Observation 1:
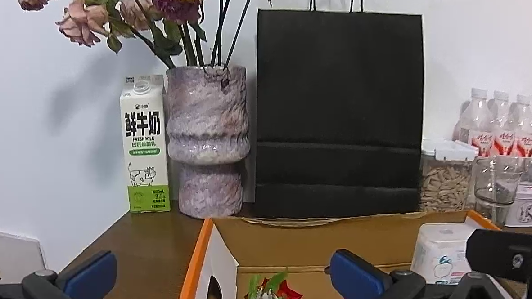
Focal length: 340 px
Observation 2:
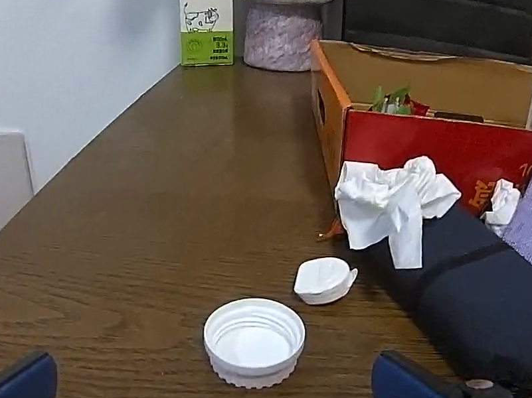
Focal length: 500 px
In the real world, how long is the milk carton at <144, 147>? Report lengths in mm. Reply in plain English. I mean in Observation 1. Looks like 242 millimetres.
